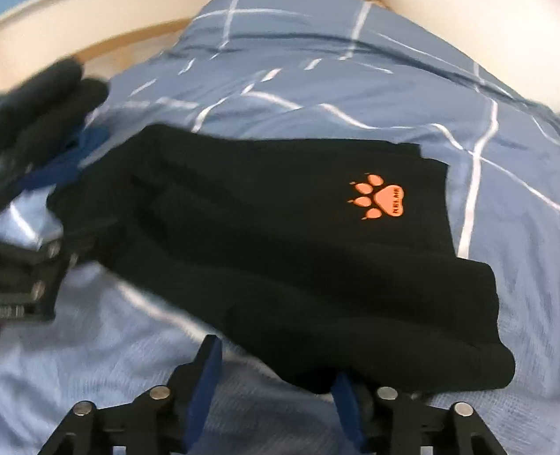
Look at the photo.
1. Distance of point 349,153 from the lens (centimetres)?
22.6cm
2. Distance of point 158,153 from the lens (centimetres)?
23.5cm
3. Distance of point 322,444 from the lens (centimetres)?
8.1cm
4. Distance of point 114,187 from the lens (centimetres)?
20.7cm
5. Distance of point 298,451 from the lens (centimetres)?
7.9cm
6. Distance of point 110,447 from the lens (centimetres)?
4.9cm
